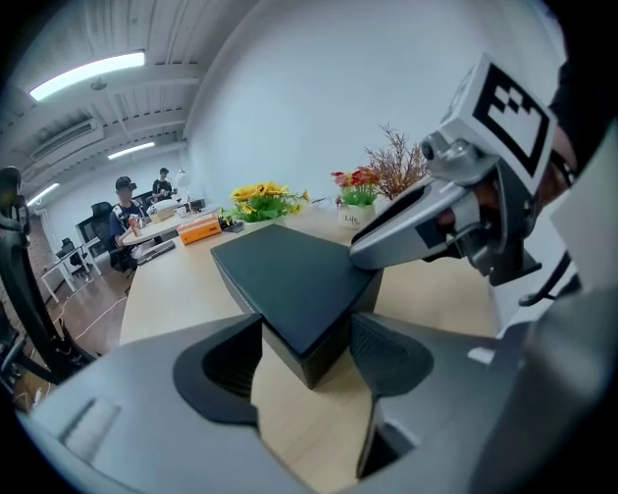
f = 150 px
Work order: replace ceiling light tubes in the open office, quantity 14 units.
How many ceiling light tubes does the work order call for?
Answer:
The work order calls for 14 units.
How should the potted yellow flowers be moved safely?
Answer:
Hold the pot, not the blooms.
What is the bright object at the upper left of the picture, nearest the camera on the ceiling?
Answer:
It is a long, lit ceiling light.
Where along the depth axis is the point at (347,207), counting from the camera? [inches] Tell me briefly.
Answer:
17.1 inches.
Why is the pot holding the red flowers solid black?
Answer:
The pot holding the red flowers is in fact white, with dark lettering on it.
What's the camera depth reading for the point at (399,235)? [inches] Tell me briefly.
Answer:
Roughly 3.5 inches from the viewpoint.
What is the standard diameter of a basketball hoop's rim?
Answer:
The standard inner diameter of a basketball rim is 18 inches, or about 46 centimetres.
